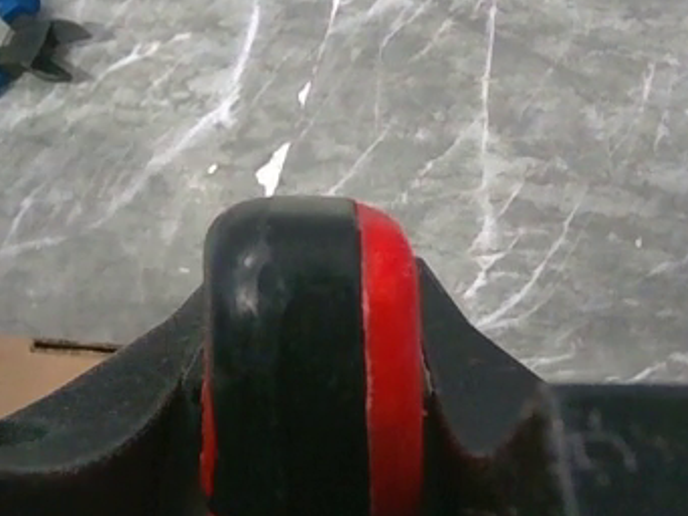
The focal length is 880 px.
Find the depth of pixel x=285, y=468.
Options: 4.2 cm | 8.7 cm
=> 8.7 cm
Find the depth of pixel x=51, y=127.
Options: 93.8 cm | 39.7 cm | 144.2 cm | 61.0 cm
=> 39.7 cm
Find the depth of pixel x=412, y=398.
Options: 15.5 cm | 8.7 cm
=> 8.7 cm
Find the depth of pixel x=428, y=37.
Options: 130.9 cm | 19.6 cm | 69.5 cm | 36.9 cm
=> 36.9 cm
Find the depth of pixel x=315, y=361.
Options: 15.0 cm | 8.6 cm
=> 8.6 cm
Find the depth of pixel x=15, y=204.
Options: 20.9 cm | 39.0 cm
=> 39.0 cm
